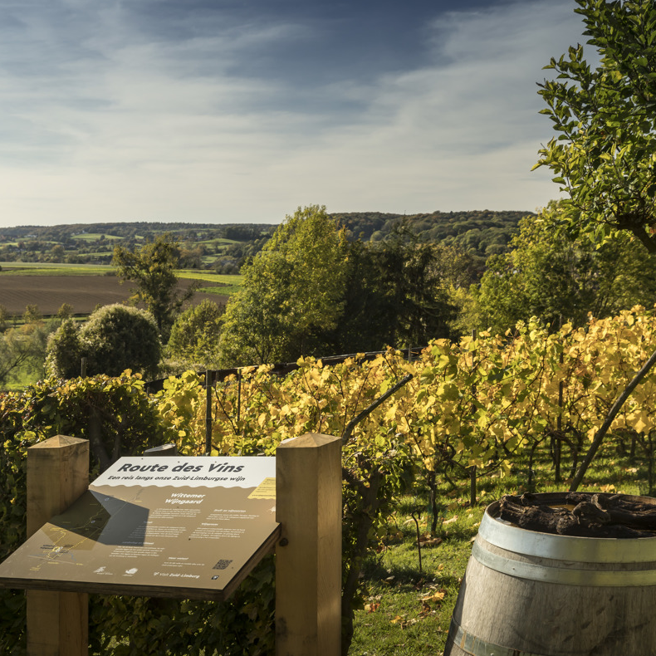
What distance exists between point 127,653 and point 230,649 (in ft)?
1.90

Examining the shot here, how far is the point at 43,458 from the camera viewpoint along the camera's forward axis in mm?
2534

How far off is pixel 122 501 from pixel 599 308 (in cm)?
3174

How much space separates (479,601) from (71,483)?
5.23 ft

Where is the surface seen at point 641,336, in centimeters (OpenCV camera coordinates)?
(317, 9, 658)

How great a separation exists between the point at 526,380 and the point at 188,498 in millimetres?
3723

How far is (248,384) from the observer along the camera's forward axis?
250 inches

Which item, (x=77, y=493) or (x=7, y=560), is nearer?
(x=7, y=560)

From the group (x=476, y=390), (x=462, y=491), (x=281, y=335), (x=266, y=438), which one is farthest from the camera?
(x=281, y=335)

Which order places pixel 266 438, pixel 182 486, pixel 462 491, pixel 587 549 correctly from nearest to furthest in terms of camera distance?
pixel 587 549, pixel 182 486, pixel 266 438, pixel 462 491

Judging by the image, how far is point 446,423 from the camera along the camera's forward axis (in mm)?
5025

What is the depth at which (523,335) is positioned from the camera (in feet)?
19.7

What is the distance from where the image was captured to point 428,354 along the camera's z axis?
751 cm

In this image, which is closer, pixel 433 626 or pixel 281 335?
pixel 433 626

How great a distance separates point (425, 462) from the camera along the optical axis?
5.78 metres

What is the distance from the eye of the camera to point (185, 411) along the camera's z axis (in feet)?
15.9

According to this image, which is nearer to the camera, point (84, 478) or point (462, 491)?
point (84, 478)

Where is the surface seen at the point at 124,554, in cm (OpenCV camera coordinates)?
(-66, 73, 209)

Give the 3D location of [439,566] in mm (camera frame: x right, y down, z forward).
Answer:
(849, 1815, 4946)

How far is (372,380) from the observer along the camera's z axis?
6.05m

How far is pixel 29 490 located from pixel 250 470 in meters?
0.89

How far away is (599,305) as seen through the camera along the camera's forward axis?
31.4 meters

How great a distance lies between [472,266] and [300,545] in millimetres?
75903
